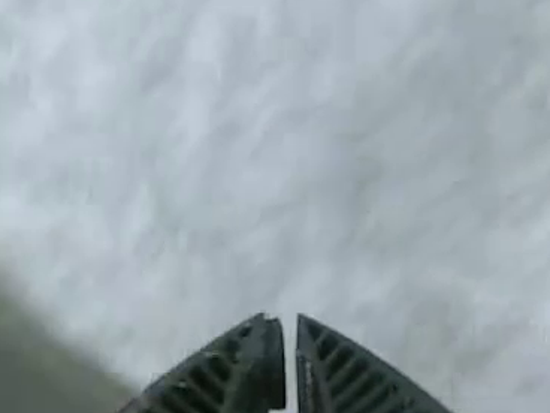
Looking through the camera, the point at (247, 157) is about 173 mm away.
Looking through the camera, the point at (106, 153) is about 169 mm away.
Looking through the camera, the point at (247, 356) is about 122 mm away.
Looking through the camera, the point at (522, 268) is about 186 mm away.
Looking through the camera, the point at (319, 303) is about 181 mm away.
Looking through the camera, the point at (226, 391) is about 112 mm away.
